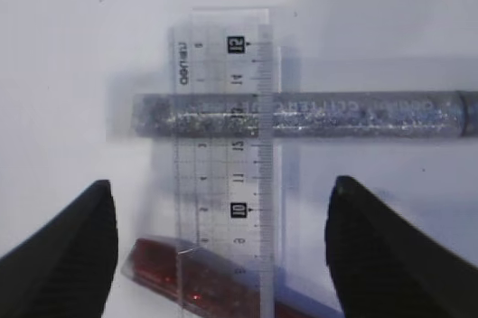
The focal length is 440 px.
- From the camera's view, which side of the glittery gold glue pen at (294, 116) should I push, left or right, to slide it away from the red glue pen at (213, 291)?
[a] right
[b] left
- b
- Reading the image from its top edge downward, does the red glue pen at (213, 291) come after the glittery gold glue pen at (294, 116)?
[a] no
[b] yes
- b
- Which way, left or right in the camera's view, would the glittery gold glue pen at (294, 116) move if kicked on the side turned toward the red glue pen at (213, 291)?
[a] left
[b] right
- b
